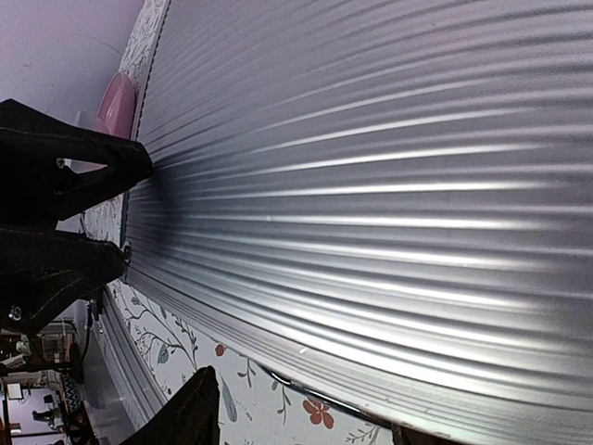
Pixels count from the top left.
[request] I need to know: is pixel (124, 302) nearer the camera than pixel (90, 224) is? Return a boolean.
[reply] True
[request] I need to know: is pixel (149, 378) nearer the camera than pixel (254, 240) is? Return a boolean.
[reply] False
[request] I need to know: is pixel (210, 379) nearer the camera than pixel (159, 141) is? Return a boolean.
[reply] True
[request] Next, the distance between pixel (254, 240) and pixel (159, 141). A rough figure will do.
[reply] 0.07 m.
[request] Can you tell how far pixel (109, 174) is from the camera? A rough figure will do.
[reply] 0.11 m.
[request] Judging from the image, how far is pixel (90, 224) from pixel (124, 302)? A rough figure will do.
[reply] 0.28 m.
